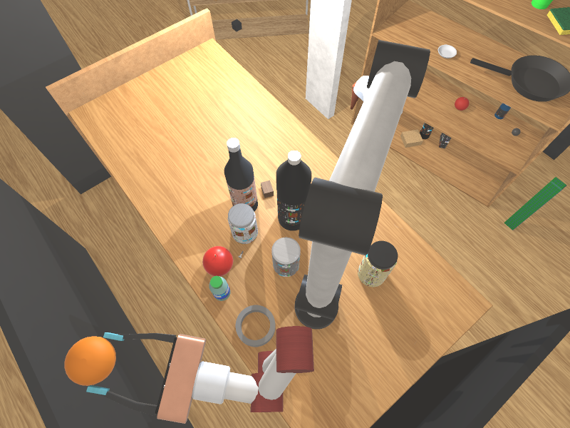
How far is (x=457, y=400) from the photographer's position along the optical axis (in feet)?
2.917

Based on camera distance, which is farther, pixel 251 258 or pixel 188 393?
pixel 251 258

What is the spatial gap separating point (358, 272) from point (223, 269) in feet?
1.197

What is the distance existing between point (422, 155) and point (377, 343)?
149.2cm

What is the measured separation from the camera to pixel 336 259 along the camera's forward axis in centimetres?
59.6

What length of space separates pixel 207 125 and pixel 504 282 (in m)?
1.565

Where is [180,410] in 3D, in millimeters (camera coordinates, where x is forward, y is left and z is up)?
(627, 168, -316)

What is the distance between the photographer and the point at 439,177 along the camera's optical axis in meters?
2.149

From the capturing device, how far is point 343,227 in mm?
493

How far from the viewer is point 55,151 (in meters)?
1.820

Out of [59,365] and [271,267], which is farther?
[271,267]

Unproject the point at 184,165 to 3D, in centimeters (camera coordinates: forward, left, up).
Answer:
(124.8, 32.3, 15.4)

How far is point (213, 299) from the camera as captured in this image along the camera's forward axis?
41.27 inches

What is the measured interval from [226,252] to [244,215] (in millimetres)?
111

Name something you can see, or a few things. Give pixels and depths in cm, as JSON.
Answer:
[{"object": "bottle", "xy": [292, 190], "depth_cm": 93.7}, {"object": "block", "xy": [267, 189], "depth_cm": 117.3}, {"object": "jar", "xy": [377, 263], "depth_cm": 93.3}]

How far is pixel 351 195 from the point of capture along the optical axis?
1.644 ft

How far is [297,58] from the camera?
8.496 feet

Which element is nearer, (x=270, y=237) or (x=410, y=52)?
(x=410, y=52)
